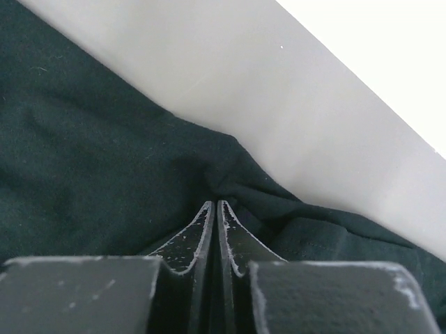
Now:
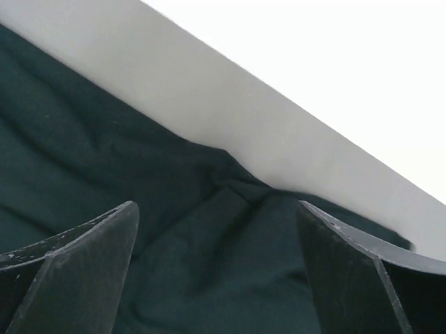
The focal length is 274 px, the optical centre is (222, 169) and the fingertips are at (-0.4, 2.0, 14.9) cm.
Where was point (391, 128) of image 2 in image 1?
out of view
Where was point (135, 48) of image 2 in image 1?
out of view
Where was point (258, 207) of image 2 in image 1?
[278, 230]
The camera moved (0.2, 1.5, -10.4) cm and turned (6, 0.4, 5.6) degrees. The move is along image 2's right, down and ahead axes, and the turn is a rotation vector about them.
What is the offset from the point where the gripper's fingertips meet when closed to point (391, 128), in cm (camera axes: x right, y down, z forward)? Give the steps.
In image 1: out of view, so can't triangulate
Estimated depth: about 30.1 cm
Right of the camera: about 18.7 cm
Down from the camera: about -4.6 cm
From the fingertips = (right, down, depth) - fingertips = (18.7, -4.6, 30.1) - (-0.4, 2.0, 14.9) = (19.1, -6.6, 15.2) cm
Is that point where the fingertips would close? no
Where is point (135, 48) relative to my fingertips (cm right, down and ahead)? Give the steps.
In image 1: out of view, so can't triangulate
Estimated depth: about 24.8 cm
Right of the camera: about -8.0 cm
Down from the camera: about -11.1 cm
From the fingertips = (right, down, depth) - fingertips = (-8.0, -11.1, 24.8) - (-0.4, 2.0, 14.9) = (-7.6, -13.1, 9.9) cm
Is that point where the fingertips would close? no
